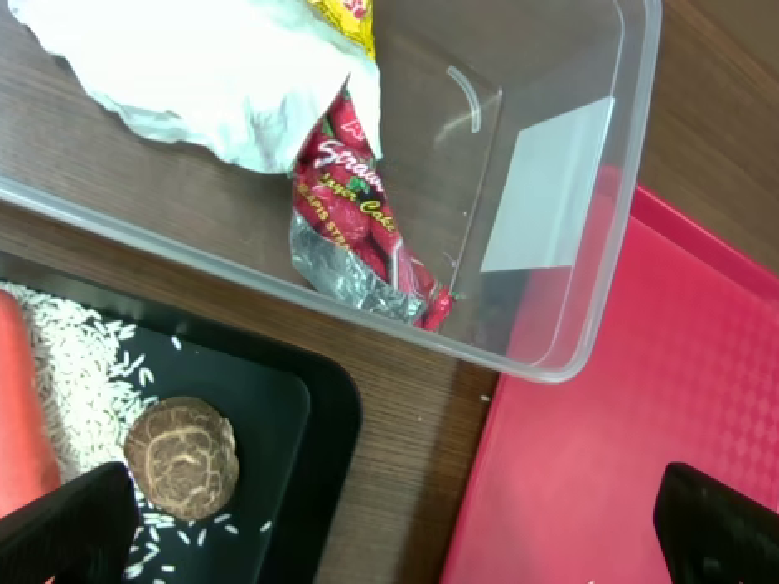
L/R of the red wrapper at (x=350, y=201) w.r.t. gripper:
left
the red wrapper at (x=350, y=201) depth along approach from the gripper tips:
13.6 centimetres
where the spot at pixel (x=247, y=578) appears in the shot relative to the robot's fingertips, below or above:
below
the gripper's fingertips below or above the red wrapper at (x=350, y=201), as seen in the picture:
below
